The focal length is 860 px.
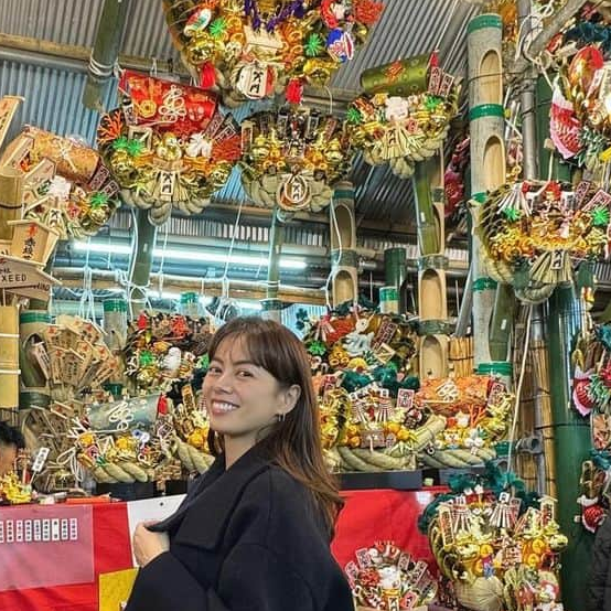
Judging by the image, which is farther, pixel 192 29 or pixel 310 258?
pixel 310 258

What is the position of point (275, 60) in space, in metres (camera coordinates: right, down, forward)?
(-0.14, -1.05, 3.74)

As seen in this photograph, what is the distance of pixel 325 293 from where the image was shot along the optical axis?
18.0 feet

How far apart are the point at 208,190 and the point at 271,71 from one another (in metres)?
0.58

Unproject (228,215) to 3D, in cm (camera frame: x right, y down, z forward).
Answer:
(-48, -56, 532)

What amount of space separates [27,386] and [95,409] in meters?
0.36

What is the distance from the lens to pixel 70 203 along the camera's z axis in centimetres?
371

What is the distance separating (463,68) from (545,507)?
298 centimetres

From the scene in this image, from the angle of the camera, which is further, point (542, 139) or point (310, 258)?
point (310, 258)

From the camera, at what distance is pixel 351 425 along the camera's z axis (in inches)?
128

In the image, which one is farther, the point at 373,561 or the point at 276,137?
the point at 276,137

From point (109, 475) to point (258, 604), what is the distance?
163 centimetres

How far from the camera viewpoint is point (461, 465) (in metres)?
3.58

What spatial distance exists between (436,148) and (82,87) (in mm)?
1961

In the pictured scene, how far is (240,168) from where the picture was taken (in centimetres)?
405

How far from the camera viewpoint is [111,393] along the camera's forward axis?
11.0ft

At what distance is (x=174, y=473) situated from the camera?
10.0ft

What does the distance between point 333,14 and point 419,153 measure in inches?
29.9

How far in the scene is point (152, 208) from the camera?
388cm

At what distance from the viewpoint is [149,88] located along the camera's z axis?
3730 mm

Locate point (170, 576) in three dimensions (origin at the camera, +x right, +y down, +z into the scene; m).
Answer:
(-0.24, 0.48, 1.50)

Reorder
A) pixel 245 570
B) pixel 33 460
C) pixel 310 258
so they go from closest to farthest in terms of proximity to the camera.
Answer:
pixel 245 570, pixel 33 460, pixel 310 258

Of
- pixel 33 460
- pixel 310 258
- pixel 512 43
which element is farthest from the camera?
pixel 310 258
